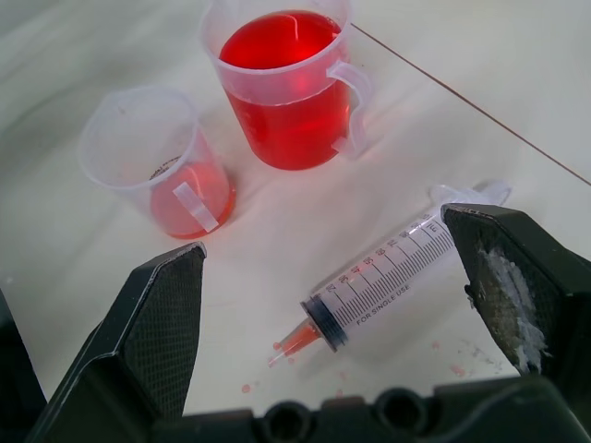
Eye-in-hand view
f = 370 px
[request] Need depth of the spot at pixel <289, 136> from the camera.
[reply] around 25.2 centimetres
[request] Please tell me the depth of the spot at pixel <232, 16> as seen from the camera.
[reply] around 23.8 centimetres
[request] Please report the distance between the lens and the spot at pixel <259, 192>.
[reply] around 27.9 centimetres
